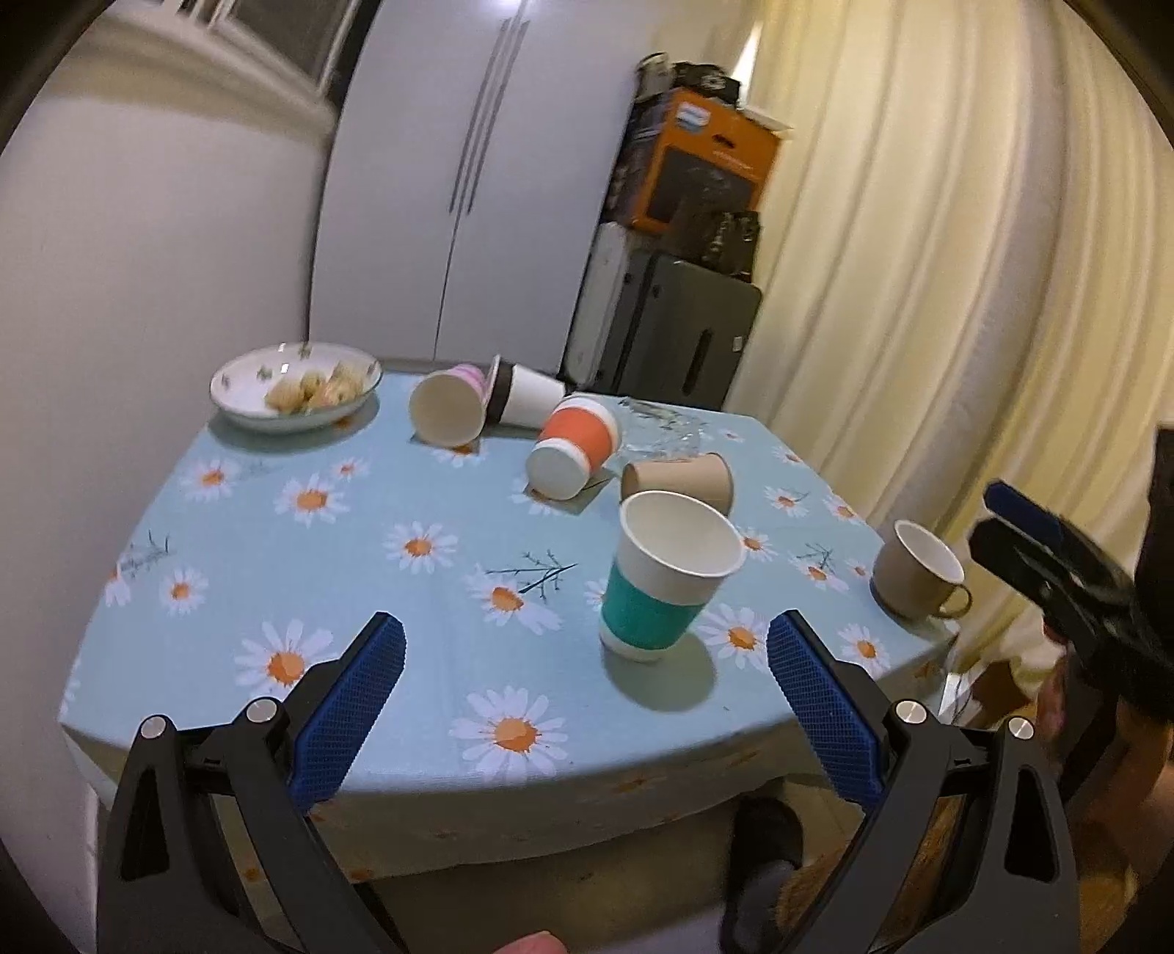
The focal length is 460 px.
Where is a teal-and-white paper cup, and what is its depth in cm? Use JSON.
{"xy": [664, 577], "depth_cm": 22.7}
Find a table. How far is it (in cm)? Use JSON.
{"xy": [352, 514], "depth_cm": 31.6}
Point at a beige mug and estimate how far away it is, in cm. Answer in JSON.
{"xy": [916, 579], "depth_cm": 34.7}
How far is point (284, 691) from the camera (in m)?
0.185
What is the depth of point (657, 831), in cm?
51.4
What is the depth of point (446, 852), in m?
0.252
